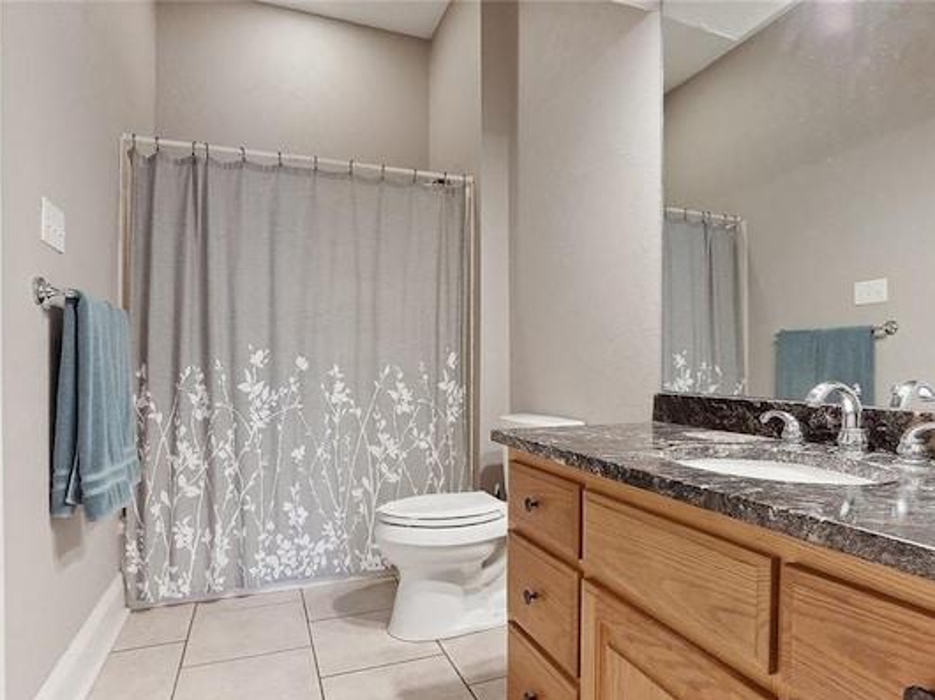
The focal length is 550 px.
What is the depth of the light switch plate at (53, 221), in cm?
143.7
